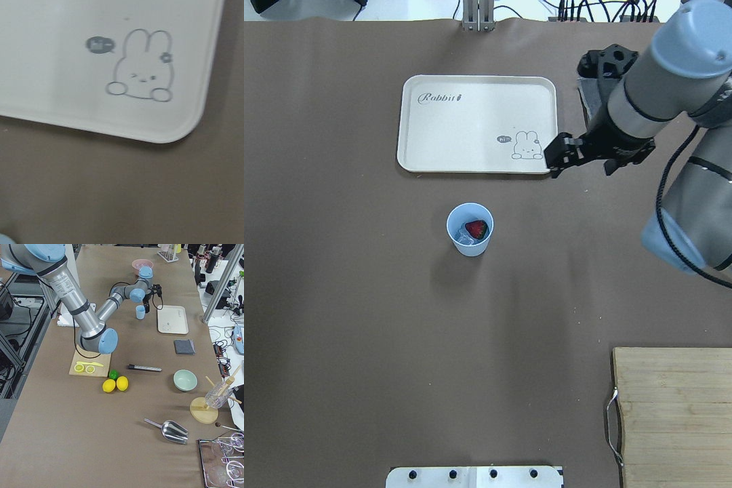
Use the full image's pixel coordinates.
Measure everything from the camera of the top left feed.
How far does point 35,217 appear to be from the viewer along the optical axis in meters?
0.314

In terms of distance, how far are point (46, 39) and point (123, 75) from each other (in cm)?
8.6

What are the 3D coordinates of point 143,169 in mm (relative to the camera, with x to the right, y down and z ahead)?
(18, 42, 292)

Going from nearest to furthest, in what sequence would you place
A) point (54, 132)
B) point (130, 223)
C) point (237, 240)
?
point (237, 240) < point (130, 223) < point (54, 132)

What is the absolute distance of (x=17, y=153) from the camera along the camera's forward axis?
1.066 ft

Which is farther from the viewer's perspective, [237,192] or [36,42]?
[36,42]

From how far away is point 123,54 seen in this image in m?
0.305

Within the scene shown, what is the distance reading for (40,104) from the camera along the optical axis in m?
0.322

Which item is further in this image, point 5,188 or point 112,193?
point 5,188

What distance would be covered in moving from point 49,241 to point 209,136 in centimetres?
17.2

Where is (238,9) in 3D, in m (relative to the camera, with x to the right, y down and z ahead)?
(0.100, -0.097, 0.283)

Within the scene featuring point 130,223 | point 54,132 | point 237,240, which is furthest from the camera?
point 54,132

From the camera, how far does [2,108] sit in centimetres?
32.8

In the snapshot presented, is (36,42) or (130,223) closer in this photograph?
(130,223)

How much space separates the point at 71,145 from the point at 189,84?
0.394 feet

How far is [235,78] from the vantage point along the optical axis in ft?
0.913

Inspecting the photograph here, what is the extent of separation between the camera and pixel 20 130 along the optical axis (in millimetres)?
326

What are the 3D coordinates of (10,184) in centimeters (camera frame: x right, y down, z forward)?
(-10.5, 5.8, 32.4)

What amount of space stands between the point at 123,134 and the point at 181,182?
0.064 metres

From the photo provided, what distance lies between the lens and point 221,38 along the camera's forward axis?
0.933 feet

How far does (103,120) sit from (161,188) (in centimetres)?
7.9

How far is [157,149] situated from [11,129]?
0.142 m

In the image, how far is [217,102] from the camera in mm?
281
